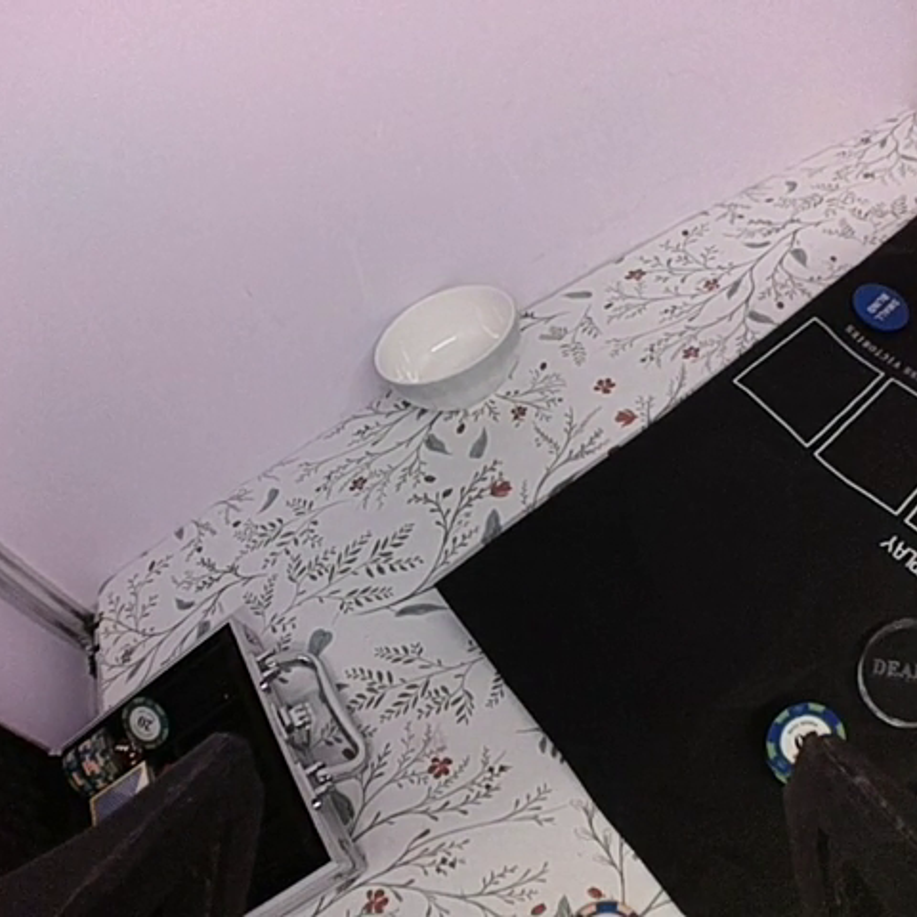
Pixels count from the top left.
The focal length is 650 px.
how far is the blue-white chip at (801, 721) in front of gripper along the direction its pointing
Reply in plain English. Along the gripper's pointing direction, the blue-white chip at (801, 721) lies ahead of the fingertips by 137 millimetres.
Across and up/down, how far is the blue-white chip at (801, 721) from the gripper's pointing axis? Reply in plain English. Aligning the claw with the blue-white chip at (801, 721) in gripper coordinates takes 139 millimetres to the right and 158 millimetres down.
